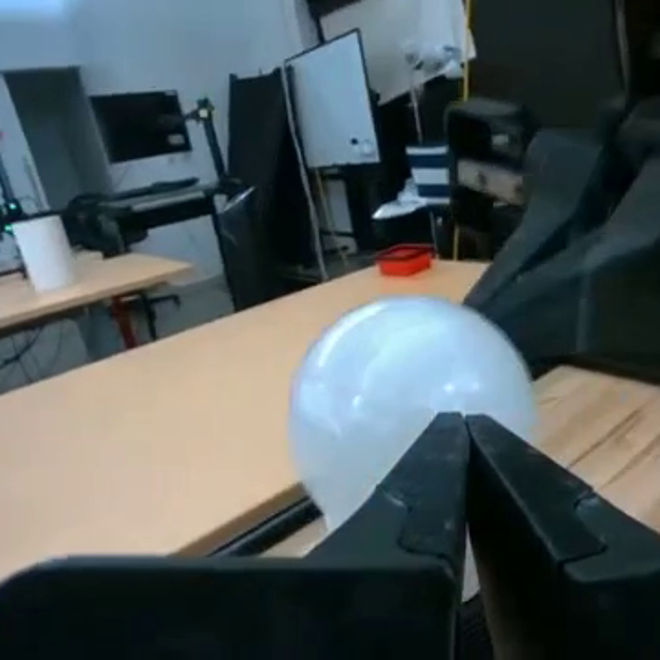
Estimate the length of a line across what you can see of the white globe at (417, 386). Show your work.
Real size ≈ 5.4 cm
Edges: (291, 443), (510, 345)
Size in pixels = sqrt((510 - 291)^2 + (443 - 345)^2) = 240 px
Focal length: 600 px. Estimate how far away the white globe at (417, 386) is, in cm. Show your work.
Depth = focal length * real size / size in pixels = 600 * 5.4 / 240 = 13.5 cm
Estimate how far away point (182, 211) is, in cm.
319.0
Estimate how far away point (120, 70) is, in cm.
381.4
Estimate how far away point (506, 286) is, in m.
0.165
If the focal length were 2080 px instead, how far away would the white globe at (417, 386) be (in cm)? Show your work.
Depth = focal length * real size / size in pixels = 2080 * 5.4 / 240 = 46.8 cm
